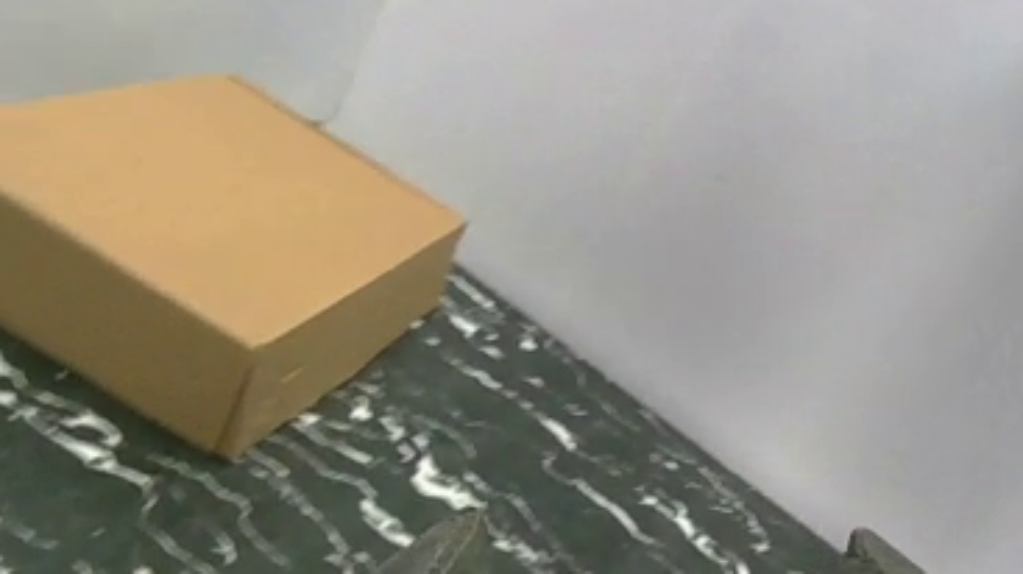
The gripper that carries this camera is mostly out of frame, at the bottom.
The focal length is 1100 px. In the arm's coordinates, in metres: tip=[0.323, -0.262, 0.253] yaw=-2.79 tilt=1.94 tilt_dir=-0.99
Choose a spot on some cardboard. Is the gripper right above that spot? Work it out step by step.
Cardboard: pixel (177, 238)
Going straight down, the gripper lands: below the image
Offset right in the image ≈ -0.168 m
Offset up in the image ≈ 0.360 m
Image right, in the arm's axes = (cos(yaw), sin(yaw)) = (cos(-2.79), sin(-2.79)) = (-0.939, -0.344)
Image up, in the arm's axes = (-sin(yaw), cos(yaw)) = (0.344, -0.939)
Move = offset right × image right + offset up × image up = -0.168 × (-0.939, -0.344) + 0.360 × (0.344, -0.939) = (0.282, -0.280) m
Goal = tip + move = (0.323, -0.262) + (0.282, -0.280) = (0.605, -0.542) m
Distance to move = √(0.282² + (-0.280)²) = 0.397 m
Lined up (within 0.02 m)? 0.397 ≥ 0.02, so no
